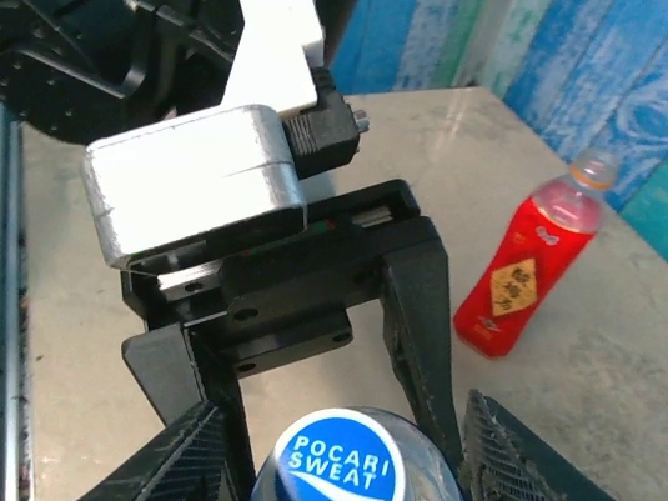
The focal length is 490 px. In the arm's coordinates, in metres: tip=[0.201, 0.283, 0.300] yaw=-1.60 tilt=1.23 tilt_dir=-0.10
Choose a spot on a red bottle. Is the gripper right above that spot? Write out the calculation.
Red bottle: at (521, 266)
Going straight down, the gripper lands at: (338, 435)
Gap right in the image ≈ 0.177 m
Gap up in the image ≈ 0.217 m
Image right, in the arm's axes = (cos(yaw), sin(yaw)) = (cos(-1.60), sin(-1.60)) = (-0.029, -1.000)
Image up, in the arm's axes = (-sin(yaw), cos(yaw)) = (1.000, -0.029)
Move = gap right · image right + gap up · image up = 0.177 · (-0.029, -1.000) + 0.217 · (1.000, -0.029) = (0.212, -0.183) m
Goal = tip + move = (0.201, 0.283) + (0.212, -0.183) = (0.413, 0.100) m
Length of the move = √(0.212² + (-0.183)²) = 0.280 m
Lined up (within 0.02 m)? 0.280 ≥ 0.02, so no
